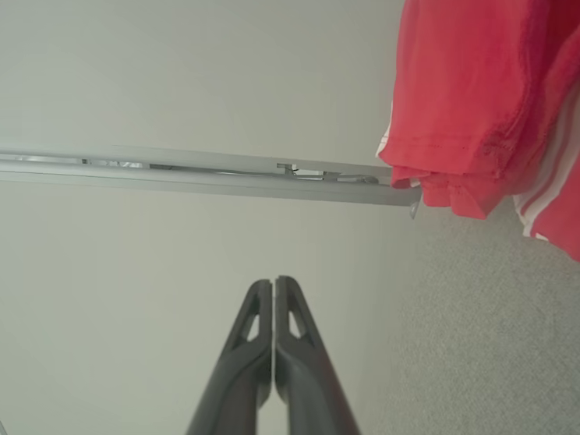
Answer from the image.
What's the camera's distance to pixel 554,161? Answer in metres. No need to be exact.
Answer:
0.20
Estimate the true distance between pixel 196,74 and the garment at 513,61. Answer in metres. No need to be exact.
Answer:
0.56
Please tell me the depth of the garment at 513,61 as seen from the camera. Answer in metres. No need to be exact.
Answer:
0.19
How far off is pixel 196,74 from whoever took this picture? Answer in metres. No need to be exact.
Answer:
0.66
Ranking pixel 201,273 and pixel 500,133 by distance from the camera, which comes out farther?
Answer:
pixel 201,273
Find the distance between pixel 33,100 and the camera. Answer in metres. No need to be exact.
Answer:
0.67
